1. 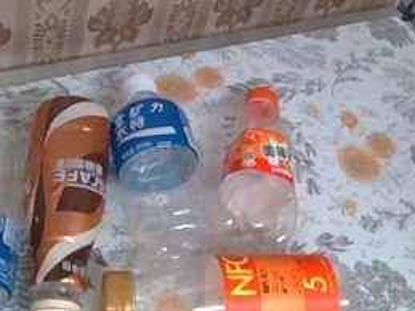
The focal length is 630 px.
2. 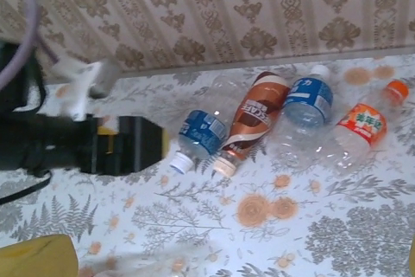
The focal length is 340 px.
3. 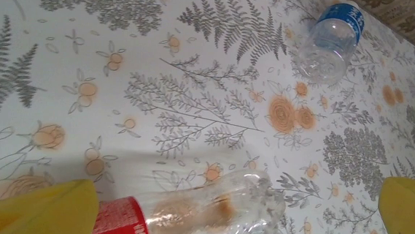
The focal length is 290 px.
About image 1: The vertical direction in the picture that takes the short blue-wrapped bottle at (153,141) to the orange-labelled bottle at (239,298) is down.
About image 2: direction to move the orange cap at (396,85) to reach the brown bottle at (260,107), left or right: left
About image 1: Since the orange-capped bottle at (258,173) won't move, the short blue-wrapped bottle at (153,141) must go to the right in the image to meet it.
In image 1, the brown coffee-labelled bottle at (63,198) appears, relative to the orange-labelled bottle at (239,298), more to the left.
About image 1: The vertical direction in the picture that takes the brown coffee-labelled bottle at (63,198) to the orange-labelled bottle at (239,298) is down.
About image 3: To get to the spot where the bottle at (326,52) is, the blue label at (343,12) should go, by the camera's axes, 1.1 in left, 2.2 in down and 0.5 in back.
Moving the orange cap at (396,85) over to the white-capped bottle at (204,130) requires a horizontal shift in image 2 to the left.
